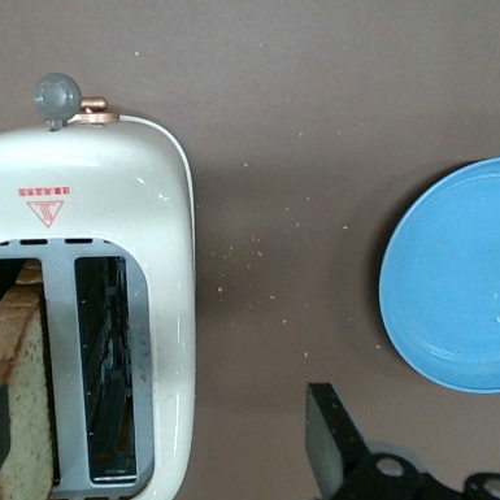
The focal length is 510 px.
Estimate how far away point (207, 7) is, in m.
0.375
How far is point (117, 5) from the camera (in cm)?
37.4
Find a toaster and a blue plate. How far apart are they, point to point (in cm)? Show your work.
Toaster: at (85, 194), depth ~ 23.6 cm
Blue plate: at (491, 274), depth ~ 41.8 cm
Gap in the image plane ~ 30.8 cm
Depth gap = 41.8 - 23.6 = 18.2 cm
Straight-line distance = sqrt(gap in the image plane**2 + depth gap**2) = sqrt(30.8**2 + 18.2**2) = 35.8 cm
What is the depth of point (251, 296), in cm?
42.1
